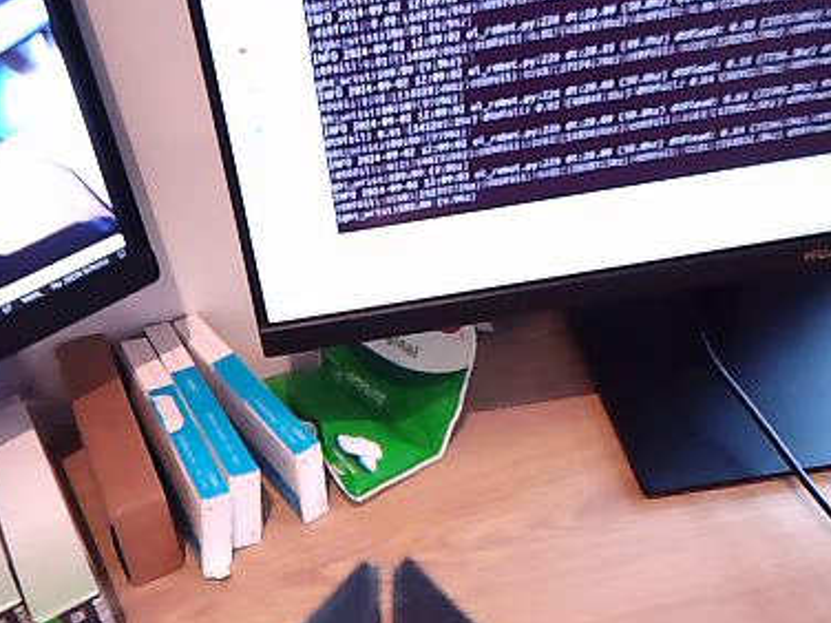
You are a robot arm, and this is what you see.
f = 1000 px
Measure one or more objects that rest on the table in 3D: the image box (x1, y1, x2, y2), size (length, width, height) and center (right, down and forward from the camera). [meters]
1. white and green box: [119, 338, 232, 579]; [0.149, 0.027, 0.052]; [-0.133, 0.080, 0.554] m
2. brown box: [57, 336, 183, 583]; [0.155, 0.033, 0.054]; [-0.168, 0.082, 0.555] m
3. white and green box: [172, 316, 329, 524]; [0.137, 0.025, 0.050]; [-0.094, 0.065, 0.569] m
4. white and green box: [144, 323, 263, 550]; [0.154, 0.024, 0.051]; [-0.122, 0.066, 0.570] m

